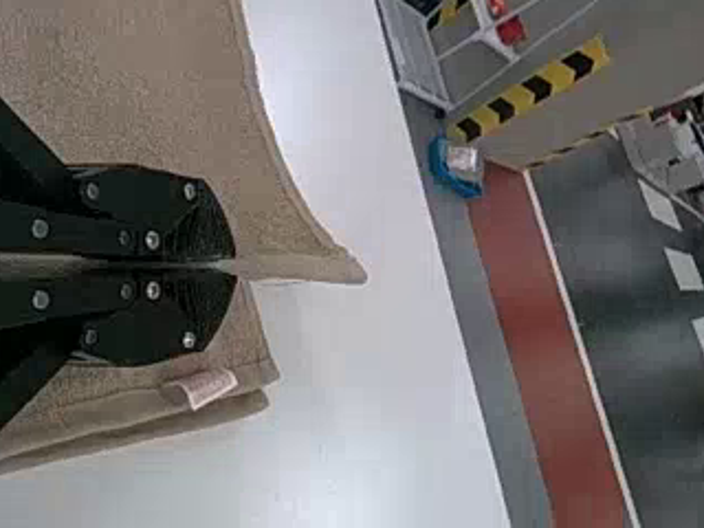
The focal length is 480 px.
Query: Is point (381, 269) nearer to the camera than point (619, 405), or the other way round? Reply in plain English.
Result: It looks like point (381, 269) is nearer.
Query: Can you measure point (452, 491) to point (482, 500)? Reply in plain English.
Result: Looks like 4.2 cm.
Query: What distance separates point (619, 405) from point (667, 196)? Reply in plain English.
Result: It comes to 567.7 cm.
Query: Tell me the distance between the camera and point (537, 372). Reply in plain English.
Result: I'd say 227.7 cm.
Query: So how far away from us is point (482, 500) in this picture? Reply in plain English.
Result: 40.4 cm, roughly.
Query: How much distance separates the camera from point (452, 491)? Reply in plain English.
Result: Depth: 38.3 cm.
